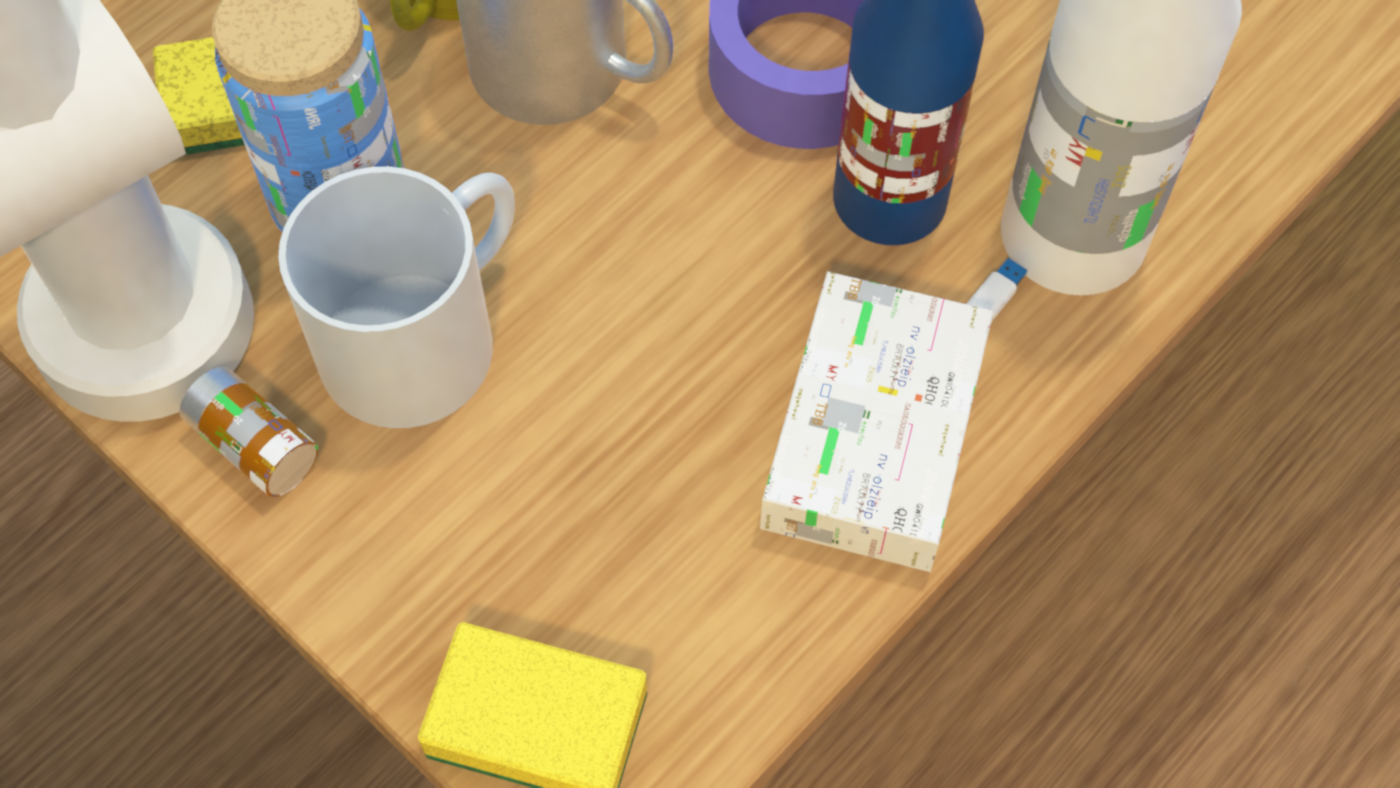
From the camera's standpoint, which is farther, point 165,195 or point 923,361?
point 165,195

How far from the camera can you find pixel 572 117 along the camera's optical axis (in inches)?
39.38

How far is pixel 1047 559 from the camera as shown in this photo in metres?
1.91

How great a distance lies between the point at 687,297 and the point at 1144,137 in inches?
9.65

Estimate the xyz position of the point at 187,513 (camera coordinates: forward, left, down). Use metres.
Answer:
(0.898, 0.245, 0.057)

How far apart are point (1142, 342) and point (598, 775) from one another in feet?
1.15

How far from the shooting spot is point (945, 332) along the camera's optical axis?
0.90 meters

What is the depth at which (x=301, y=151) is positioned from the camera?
2.879 ft

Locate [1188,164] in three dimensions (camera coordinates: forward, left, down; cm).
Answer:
(99.1, -25.7, -12.1)

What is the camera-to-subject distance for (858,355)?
2.946 feet

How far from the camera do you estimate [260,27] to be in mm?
845

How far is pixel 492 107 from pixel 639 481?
23.3cm

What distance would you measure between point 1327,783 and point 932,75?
1.20 m

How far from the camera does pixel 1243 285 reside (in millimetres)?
2055

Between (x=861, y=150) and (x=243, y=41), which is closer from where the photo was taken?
(x=243, y=41)

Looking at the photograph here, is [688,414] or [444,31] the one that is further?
[444,31]

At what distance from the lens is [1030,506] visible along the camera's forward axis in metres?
1.93
